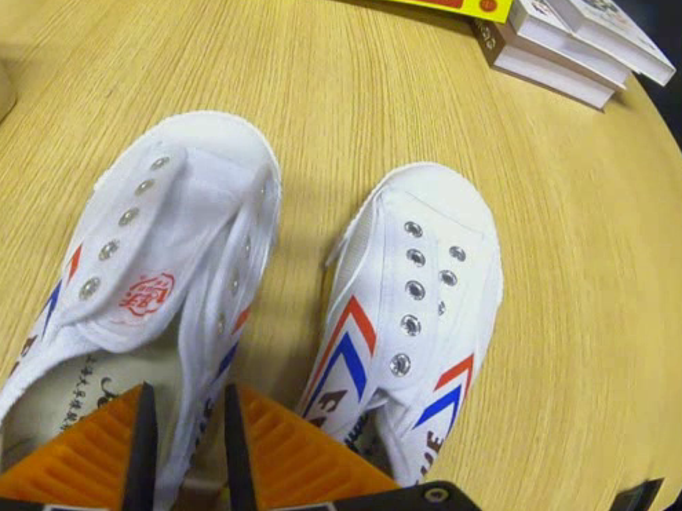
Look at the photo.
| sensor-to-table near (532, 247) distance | 29.7 centimeters |
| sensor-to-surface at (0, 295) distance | 17.8 centimeters |
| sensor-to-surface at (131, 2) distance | 31.7 centimeters |
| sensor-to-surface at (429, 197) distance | 22.1 centimeters |
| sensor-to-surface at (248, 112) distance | 28.2 centimeters |
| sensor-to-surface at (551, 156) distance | 35.5 centimeters |
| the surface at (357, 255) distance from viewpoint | 19.6 centimeters |
